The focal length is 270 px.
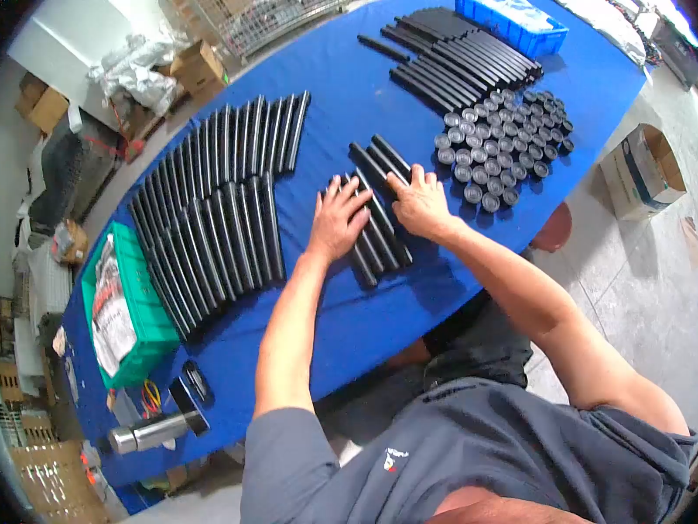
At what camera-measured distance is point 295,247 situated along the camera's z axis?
20.90 inches

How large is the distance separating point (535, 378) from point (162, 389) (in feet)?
3.223

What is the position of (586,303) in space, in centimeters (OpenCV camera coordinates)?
(111.5, 19.2, 86.7)

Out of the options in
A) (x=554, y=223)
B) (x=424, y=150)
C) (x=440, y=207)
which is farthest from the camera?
(x=554, y=223)

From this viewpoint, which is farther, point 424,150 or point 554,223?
point 554,223

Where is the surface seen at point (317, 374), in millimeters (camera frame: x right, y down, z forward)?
(-62, 223, 494)

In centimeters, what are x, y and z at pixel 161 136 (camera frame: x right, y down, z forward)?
(-171.2, -115.0, 178.7)

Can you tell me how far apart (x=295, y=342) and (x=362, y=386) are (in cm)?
29.1

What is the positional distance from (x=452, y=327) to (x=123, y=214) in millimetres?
981

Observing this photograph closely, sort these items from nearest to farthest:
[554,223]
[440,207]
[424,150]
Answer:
[440,207] < [424,150] < [554,223]

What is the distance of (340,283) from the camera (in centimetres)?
49.4

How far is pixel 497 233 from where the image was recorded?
452 mm

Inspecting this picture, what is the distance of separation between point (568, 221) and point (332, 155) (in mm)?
911

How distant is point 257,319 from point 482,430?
46.0cm

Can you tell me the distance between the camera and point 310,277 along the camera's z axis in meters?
0.429

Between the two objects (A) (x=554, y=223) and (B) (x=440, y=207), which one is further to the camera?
(A) (x=554, y=223)

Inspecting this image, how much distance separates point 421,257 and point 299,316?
0.237m

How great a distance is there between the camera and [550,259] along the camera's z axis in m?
0.982

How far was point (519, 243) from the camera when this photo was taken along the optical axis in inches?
18.45

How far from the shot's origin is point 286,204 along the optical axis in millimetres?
554

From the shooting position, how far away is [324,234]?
1.539ft

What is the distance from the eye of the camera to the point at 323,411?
21.64 inches
